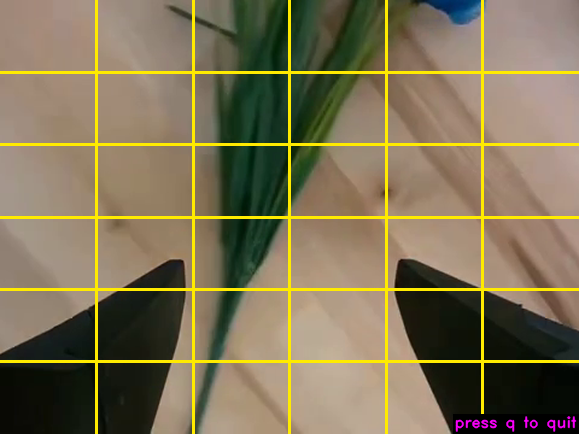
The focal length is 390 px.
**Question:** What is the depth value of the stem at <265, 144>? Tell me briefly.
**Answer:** About 0.156 m.

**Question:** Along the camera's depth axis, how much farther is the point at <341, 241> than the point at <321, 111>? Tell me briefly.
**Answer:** Something like 0.026 m.

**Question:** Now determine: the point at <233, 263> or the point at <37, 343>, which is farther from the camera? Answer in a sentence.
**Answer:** The point at <233, 263>, it's more distant.

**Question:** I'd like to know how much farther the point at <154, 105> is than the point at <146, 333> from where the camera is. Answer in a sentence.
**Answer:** Depth difference is 0.090 m.

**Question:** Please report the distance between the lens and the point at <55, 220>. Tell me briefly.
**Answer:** Estimated at 0.176 m.

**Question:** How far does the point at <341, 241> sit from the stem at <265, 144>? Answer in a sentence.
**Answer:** I get 0.057 m.

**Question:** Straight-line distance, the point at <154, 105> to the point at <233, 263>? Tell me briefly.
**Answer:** Somewhere around 0.077 m.

